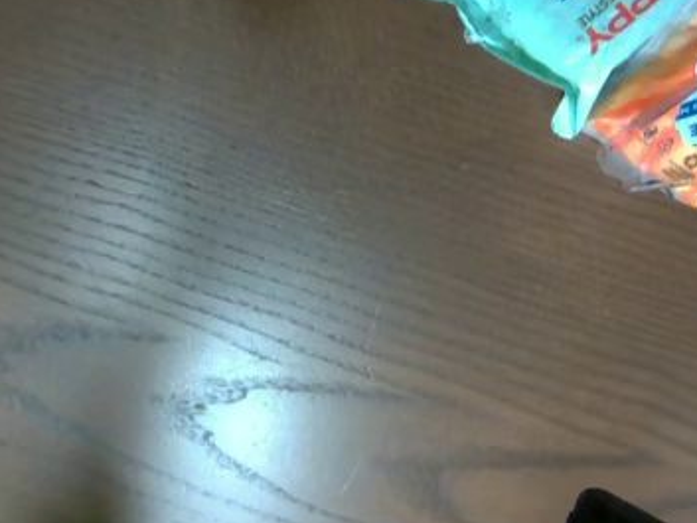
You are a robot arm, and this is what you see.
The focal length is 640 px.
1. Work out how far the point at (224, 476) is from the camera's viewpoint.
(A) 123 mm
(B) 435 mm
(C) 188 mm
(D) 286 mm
D
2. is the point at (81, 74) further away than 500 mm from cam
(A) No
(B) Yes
A
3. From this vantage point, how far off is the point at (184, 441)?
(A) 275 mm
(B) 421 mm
A
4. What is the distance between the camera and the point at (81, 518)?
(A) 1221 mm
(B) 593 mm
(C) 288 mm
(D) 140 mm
C
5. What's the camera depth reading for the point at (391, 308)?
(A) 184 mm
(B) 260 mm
B
